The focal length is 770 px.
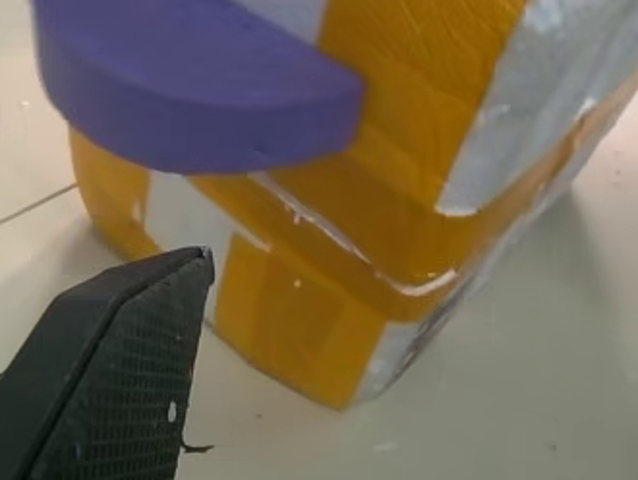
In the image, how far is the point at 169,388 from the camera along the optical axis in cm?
8.9

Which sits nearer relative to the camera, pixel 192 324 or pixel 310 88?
pixel 192 324

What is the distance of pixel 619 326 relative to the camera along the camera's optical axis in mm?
354

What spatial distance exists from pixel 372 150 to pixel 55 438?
13.0 centimetres

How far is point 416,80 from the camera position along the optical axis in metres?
0.163

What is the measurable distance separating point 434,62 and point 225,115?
4.5 cm

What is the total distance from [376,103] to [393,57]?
0.014 m

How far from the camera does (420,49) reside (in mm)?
158

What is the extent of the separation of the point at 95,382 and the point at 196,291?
2.9 cm

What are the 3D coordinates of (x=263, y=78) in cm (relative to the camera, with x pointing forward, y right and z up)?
(16.7, -1.2, 3.5)

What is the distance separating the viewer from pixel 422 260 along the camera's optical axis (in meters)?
0.204

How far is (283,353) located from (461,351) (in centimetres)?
8.8

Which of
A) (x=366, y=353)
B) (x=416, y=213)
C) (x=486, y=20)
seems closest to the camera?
(x=486, y=20)

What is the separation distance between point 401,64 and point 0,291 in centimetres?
19.8

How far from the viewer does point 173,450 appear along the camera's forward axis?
0.090m

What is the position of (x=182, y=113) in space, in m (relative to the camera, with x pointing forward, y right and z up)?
(0.161, -0.028, 0.026)

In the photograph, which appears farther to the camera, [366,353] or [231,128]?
[366,353]

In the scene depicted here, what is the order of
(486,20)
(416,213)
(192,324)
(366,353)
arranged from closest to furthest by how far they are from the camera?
1. (192,324)
2. (486,20)
3. (416,213)
4. (366,353)

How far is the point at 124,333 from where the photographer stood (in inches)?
3.05

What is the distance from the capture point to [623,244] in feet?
1.292

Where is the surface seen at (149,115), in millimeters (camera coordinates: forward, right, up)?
(163, -35, 26)

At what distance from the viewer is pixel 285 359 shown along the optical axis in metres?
0.276
